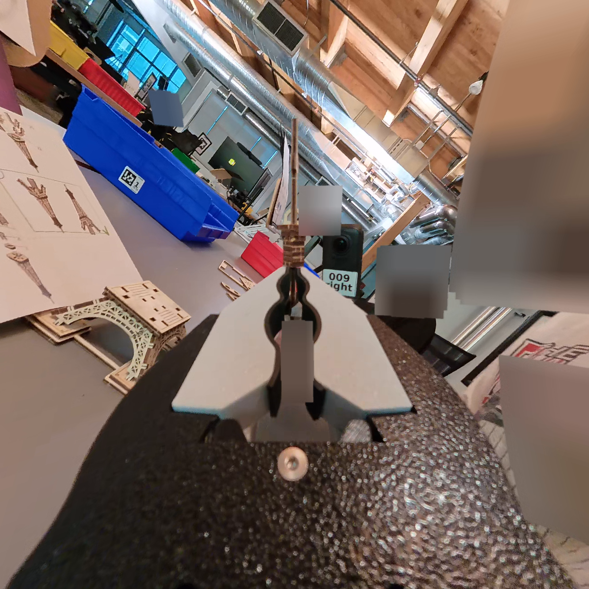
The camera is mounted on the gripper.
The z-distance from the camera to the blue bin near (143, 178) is 44.7 cm.
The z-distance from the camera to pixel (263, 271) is 80.5 cm.
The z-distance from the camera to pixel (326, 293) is 11.0 cm.
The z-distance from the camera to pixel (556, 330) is 25.9 cm.
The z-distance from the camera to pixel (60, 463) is 11.0 cm.
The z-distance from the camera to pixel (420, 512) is 4.4 cm.
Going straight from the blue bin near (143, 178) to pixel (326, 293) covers 48.9 cm.
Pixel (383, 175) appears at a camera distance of 410.2 cm.
